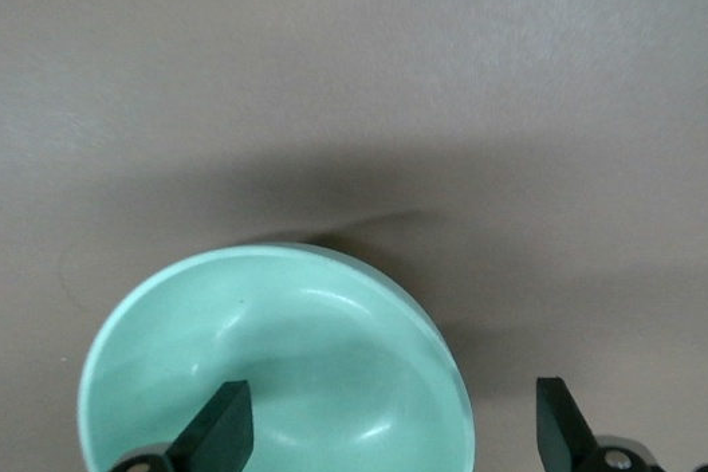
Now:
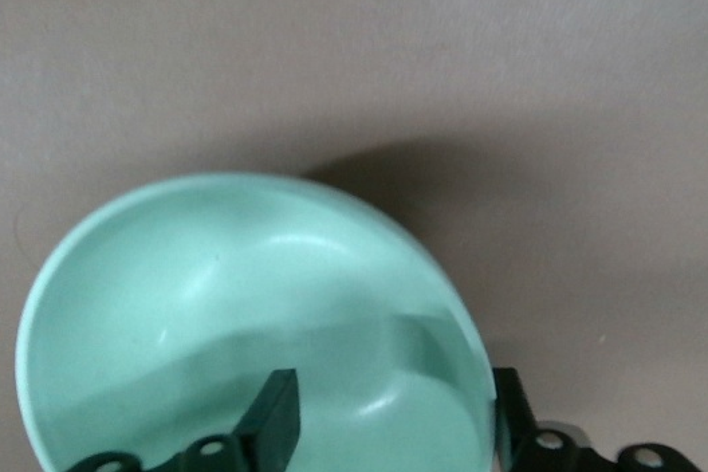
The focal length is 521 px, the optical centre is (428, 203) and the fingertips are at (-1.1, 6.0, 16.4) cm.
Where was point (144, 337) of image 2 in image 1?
[177, 368]
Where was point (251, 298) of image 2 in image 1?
[269, 338]
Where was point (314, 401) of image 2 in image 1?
[315, 427]
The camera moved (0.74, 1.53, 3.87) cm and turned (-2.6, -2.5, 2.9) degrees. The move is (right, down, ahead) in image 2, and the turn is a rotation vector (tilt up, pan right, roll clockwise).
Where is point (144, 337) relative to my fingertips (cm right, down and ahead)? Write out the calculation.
Match in image 1: (177, 368)
Lens distortion: small
Without the rotation = (177, 368) rotated by (2.6, 2.5, -2.9) degrees = (215, 351)
Parallax in x = 215 - 144 = 71 px
Pixels from centre = 215 - 428 = -213 px
Depth = (focal length * move right - pixels from centre * move ahead) / parallax = (521 * 0.74 - (-213) * 3.87) / 71 = (385.54 - (-824.31)) / 71 = 1209.85 / 71 = 17.0 cm
Right of the camera = (x - centre x) * depth / focal length = (144 - 428) * 17.0 / 521 = -9.3 cm
Down from the camera = (y - centre y) * depth / focal length = (337 - 203) * 17.0 / 521 = 4.4 cm
From the fingertips = (right, down, depth) - fingertips = (-9.3, 4.4, 17.0) - (-1.1, 6.0, 16.4) = (-8.2, -1.6, 0.6) cm
Between the fingers? no
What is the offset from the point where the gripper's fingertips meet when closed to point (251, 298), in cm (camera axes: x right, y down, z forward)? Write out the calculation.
Match in image 1: (269, 338)
Lens distortion: small
Without the rotation = (269, 338) rotated by (2.6, 2.5, -2.9) degrees = (301, 319)
Parallax in x = 301 - 251 = 50 px
Pixels from centre = 301 - 428 = -127 px
Depth = (focal length * move right - pixels from centre * move ahead) / parallax = (521 * 0.74 - (-127) * 3.87) / 50 = (385.54 - (-491.49)) / 50 = 877.03 / 50 = 17.5 cm
Right of the camera = (x - centre x) * depth / focal length = (251 - 428) * 17.5 / 521 = -5.9 cm
Down from the camera = (y - centre y) * depth / focal length = (298 - 203) * 17.5 / 521 = 3.2 cm
From the fingertips = (right, down, depth) - fingertips = (-5.9, 3.2, 17.5) - (-1.1, 6.0, 16.4) = (-4.8, -2.8, 1.1) cm
Between the fingers? no
